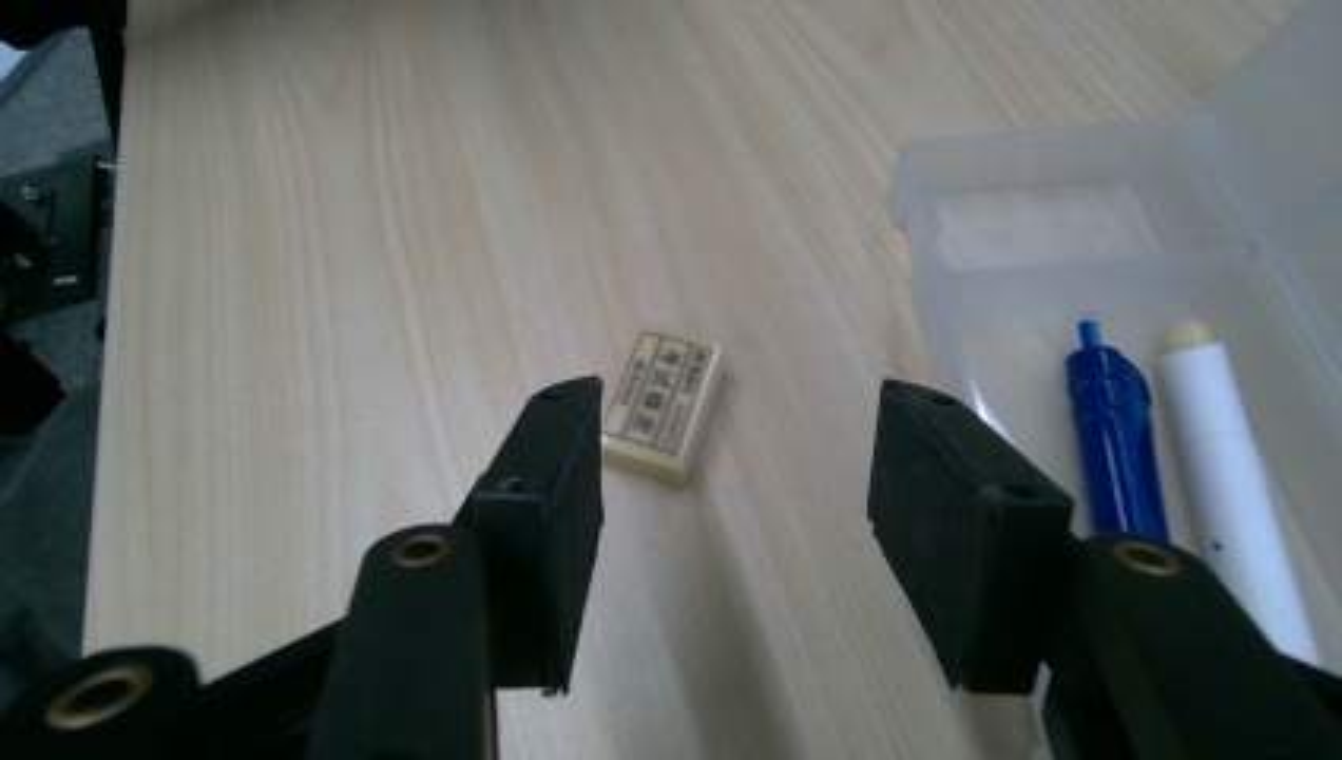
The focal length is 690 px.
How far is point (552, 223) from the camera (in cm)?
19.6
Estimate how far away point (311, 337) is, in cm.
18.2
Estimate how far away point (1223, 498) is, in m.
0.137
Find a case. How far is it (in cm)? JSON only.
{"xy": [1046, 239], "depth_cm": 18.3}
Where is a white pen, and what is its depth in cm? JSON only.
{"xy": [1226, 460], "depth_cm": 14.0}
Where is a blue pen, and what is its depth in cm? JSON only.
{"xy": [1112, 429], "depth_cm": 14.6}
